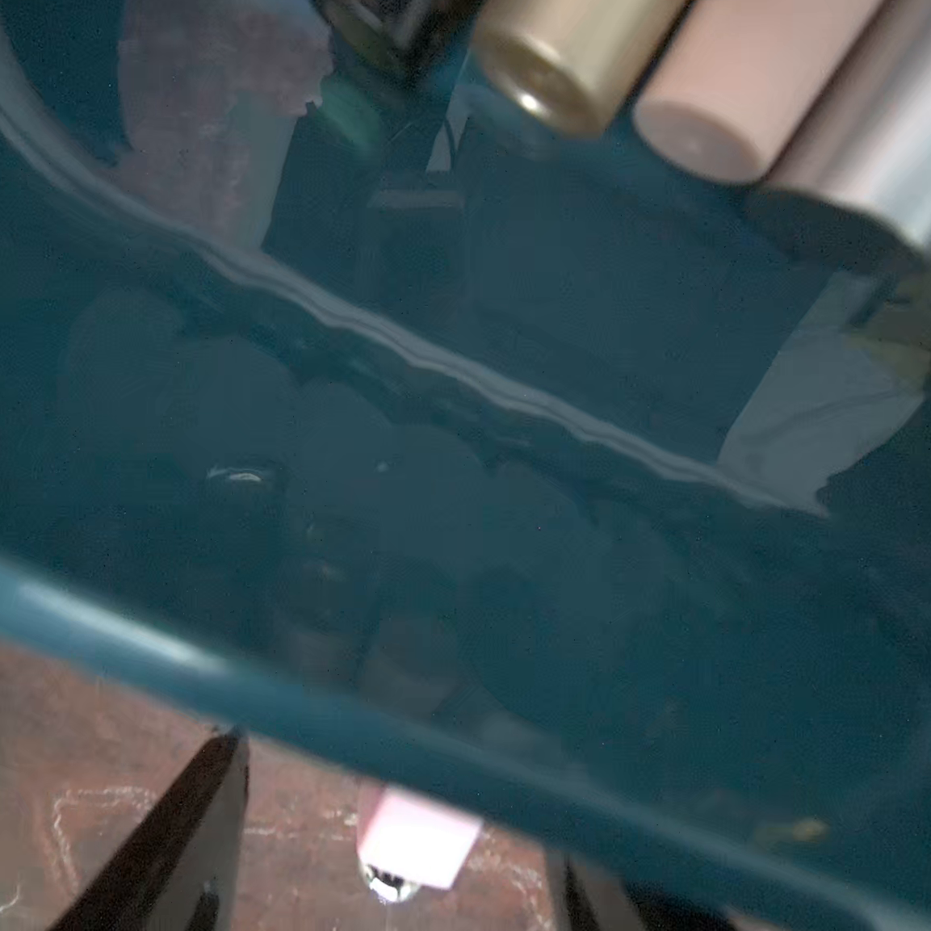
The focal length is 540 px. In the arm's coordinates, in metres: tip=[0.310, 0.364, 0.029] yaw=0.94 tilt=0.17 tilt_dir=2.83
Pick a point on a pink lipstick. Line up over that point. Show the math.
Pink lipstick: at (414, 838)
Where the gripper would land: (396, 680)
Gap right in the image ≈ 0.005 m
Gap up in the image ≈ -0.019 m
Image right, in the arm's axes = (cos(yaw), sin(yaw)) = (cos(0.94), sin(0.94)) = (0.590, 0.808)
Image up, in the arm's axes = (-sin(yaw), cos(yaw)) = (-0.808, 0.590)
Move = gap right × image right + gap up × image up = 0.005 × (0.590, 0.808) + (-0.019) × (-0.808, 0.590) = (0.018, -0.007) m
New position = tip + move = (0.310, 0.364) + (0.018, -0.007) = (0.328, 0.357) m
Length of the move = √(0.018² + (-0.007)²) = 0.019 m
Lined up to begin with (within 0.02 m)? 0.019 < 0.02, so yes
